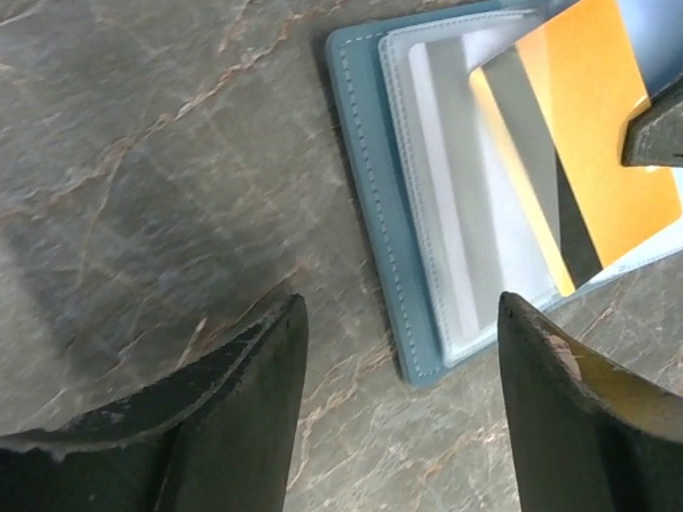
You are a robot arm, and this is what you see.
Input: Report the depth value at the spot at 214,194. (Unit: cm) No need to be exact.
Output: 14 cm
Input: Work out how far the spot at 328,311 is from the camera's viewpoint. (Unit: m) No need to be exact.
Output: 0.16 m
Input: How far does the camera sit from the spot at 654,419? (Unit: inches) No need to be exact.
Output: 3 in
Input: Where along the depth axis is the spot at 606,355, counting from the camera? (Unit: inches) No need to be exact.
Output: 8 in
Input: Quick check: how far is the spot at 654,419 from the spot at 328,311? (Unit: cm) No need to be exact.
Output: 10 cm
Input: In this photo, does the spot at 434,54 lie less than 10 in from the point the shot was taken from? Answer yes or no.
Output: yes
